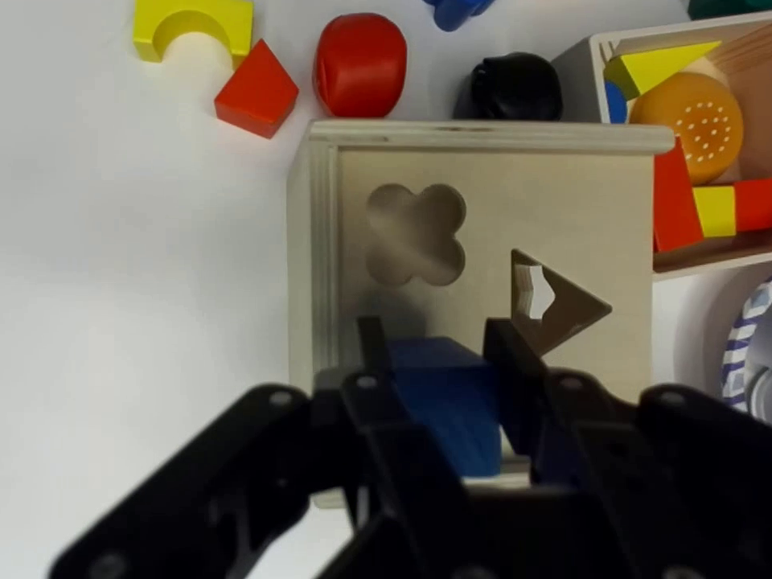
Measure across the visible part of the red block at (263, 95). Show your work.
Physical size ≈ 3.4 cm
Endpoints: (233, 74), (289, 113)
Size in pixels = sqrt((289 - 233)^2 + (113 - 74)^2) = 68 px
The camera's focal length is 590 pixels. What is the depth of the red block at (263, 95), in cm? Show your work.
Depth = focal length * physical size / size in pixels = 590 * 3.4 / 68 = 29.5 cm
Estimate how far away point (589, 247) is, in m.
0.231
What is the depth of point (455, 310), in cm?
22.6
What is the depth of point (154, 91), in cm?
33.2
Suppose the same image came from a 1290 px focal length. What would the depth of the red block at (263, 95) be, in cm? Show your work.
Depth = focal length * physical size / size in pixels = 1290 * 3.4 / 68 = 64.5 cm
